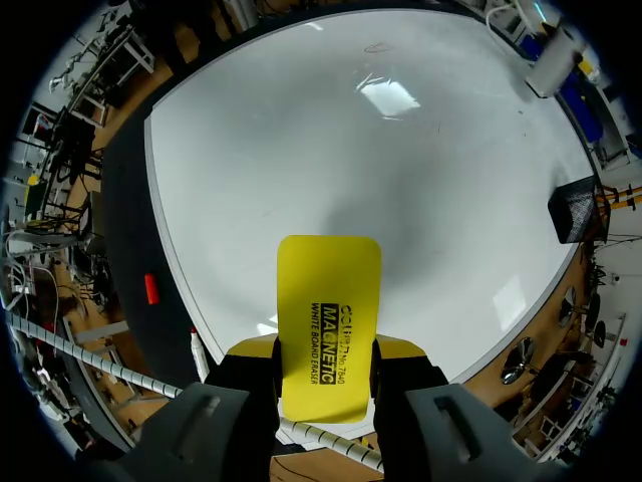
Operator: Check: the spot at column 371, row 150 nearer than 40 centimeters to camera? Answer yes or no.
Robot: Yes.
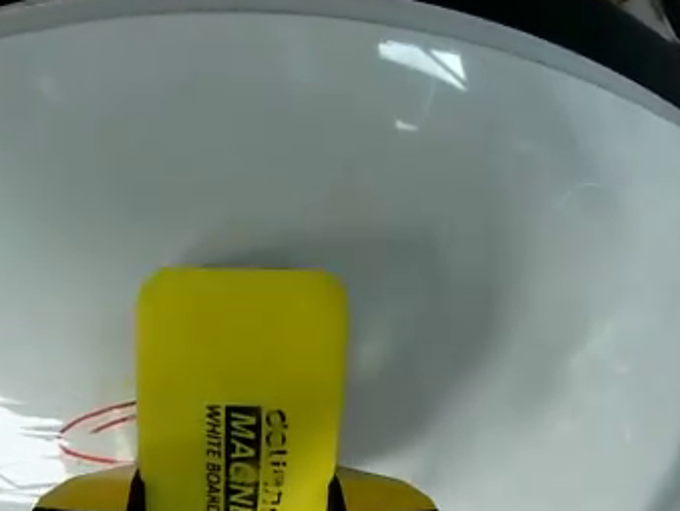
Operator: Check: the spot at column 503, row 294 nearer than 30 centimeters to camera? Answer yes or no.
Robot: Yes.
